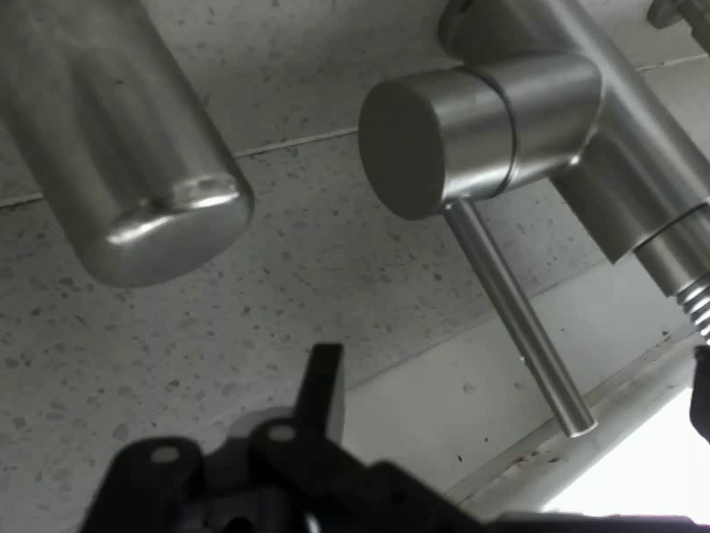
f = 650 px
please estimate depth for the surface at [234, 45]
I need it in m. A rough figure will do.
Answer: Roughly 0.21 meters from the viewpoint.
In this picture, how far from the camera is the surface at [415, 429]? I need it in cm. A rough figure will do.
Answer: I'd say 23 centimeters.
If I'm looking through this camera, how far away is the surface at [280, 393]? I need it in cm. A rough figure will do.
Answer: Roughly 22 centimeters.
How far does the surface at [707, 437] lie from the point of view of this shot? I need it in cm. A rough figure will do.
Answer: Roughly 14 centimeters.
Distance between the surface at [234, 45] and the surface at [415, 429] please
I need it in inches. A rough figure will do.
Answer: I'd say 6 inches.
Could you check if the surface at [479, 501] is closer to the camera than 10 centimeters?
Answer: no
